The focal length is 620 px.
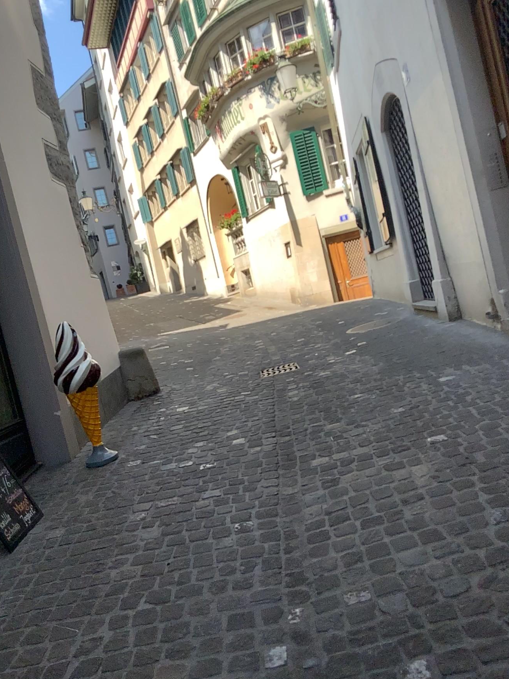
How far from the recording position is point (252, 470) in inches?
132

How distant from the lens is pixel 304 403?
14.5 ft

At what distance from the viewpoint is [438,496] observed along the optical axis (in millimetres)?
2526

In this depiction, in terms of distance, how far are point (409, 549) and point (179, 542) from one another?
102 centimetres

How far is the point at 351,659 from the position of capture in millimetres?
1769

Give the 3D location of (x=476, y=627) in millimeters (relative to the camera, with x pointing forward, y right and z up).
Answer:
(1749, 629, -814)

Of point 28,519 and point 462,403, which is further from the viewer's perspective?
point 462,403

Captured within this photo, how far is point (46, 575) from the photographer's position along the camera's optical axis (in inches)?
106

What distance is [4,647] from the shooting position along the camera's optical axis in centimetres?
221

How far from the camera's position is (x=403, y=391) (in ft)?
13.4

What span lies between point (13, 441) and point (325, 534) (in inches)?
111

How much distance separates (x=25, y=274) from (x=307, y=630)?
3.25 metres

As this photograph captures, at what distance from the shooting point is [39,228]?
4.87 m

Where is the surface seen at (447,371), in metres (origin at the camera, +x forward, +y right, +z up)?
(4.27, 1.33, -0.22)

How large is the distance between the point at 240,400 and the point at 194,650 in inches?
118

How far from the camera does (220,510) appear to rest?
9.66 feet

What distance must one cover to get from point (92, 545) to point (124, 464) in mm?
1122

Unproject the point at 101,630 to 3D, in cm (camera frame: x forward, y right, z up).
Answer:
(218, -54, -103)

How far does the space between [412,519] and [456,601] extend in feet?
1.77
